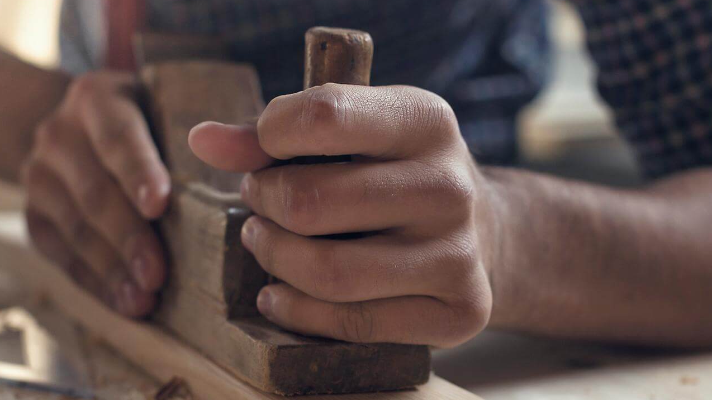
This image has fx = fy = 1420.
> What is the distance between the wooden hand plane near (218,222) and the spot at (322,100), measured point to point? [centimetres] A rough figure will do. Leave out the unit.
8
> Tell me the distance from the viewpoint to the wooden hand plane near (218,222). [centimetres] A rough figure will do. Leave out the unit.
56
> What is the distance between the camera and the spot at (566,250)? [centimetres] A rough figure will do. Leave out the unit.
64
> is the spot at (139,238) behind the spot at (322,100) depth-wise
yep
